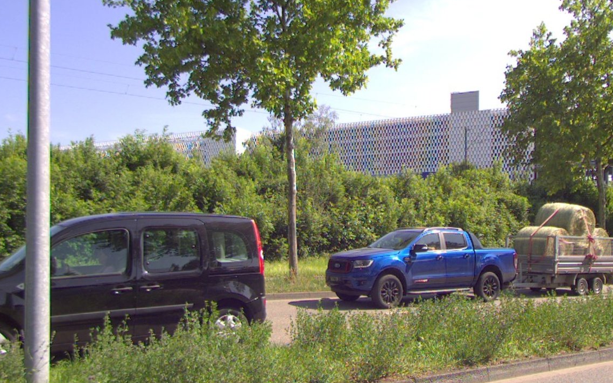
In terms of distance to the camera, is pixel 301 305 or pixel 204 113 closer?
pixel 301 305

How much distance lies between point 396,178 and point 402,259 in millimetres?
24533

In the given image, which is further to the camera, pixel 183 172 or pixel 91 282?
pixel 183 172

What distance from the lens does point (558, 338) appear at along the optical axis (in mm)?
6314

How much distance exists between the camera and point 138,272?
6.47 metres

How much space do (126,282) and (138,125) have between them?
25625 mm

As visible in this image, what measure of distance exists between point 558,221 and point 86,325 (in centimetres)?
1454

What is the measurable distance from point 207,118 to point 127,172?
12082 millimetres

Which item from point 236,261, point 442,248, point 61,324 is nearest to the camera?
point 61,324

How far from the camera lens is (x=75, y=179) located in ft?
83.9

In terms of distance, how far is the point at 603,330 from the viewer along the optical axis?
22.2 feet

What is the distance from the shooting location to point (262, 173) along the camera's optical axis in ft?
115

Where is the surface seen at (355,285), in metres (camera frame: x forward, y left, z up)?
(12.84, -1.21, -2.21)

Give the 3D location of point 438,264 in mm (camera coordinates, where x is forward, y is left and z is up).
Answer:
(12498, -3173, -1694)

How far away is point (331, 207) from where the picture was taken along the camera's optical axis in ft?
96.6

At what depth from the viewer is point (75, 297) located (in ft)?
19.8

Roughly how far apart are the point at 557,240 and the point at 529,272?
56.1 inches

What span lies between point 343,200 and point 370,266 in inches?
804

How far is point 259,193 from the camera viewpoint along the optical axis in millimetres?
30431

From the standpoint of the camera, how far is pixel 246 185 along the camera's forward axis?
2952 cm

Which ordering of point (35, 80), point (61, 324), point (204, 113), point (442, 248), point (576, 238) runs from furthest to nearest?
point (204, 113), point (576, 238), point (442, 248), point (61, 324), point (35, 80)

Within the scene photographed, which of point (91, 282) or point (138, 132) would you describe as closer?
point (91, 282)

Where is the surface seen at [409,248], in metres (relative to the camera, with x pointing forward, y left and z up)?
(12.27, -2.43, -1.28)
